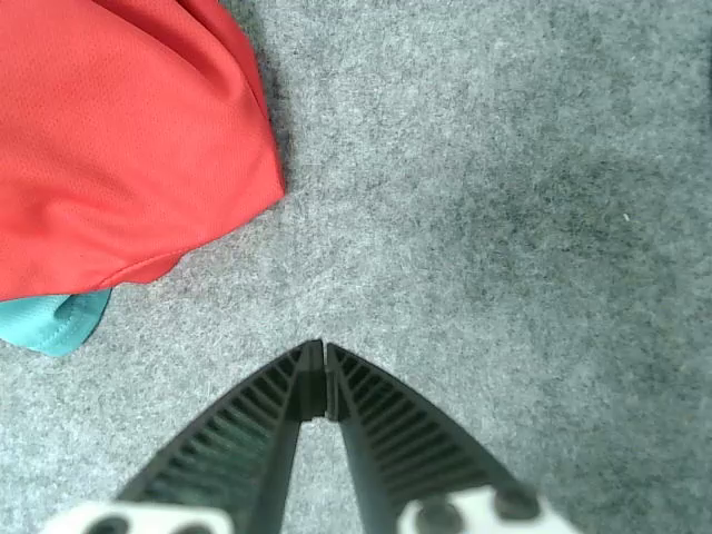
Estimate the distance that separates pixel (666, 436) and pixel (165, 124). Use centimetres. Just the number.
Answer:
22.9
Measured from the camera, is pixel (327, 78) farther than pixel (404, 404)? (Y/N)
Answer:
Y.
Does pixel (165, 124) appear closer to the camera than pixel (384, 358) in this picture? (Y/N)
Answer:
Y.
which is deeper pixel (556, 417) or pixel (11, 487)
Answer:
pixel (11, 487)
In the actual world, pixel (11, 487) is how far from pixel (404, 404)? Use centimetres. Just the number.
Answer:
24.3
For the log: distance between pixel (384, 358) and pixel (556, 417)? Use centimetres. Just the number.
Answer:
7.4
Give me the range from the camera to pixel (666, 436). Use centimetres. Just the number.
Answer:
20.2
